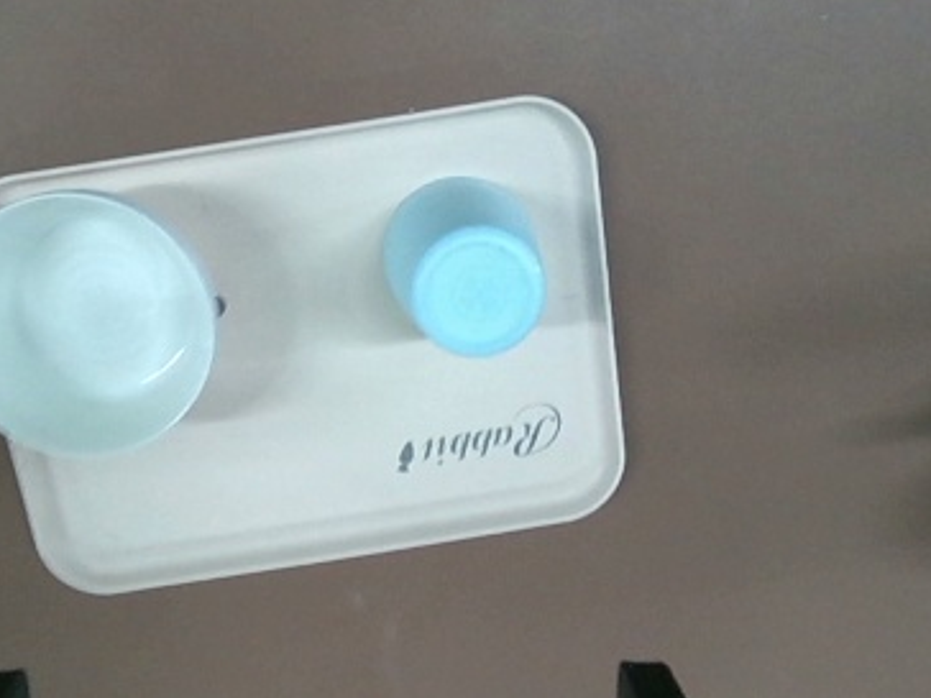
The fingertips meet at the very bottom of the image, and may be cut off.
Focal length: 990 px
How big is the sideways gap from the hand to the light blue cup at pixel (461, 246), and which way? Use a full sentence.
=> Measured sideways from the fingers, the position of the light blue cup at pixel (461, 246) is 3.8 cm to the right.
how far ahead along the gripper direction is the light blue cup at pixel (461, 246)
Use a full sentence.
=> Moving straight along its axis, the tool tip reaches the level of the light blue cup at pixel (461, 246) after 24.3 cm.
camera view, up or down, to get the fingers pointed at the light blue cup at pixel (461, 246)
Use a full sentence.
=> In the wrist camera image, pointing straight at the light blue cup at pixel (461, 246) requires the gripper to move up.
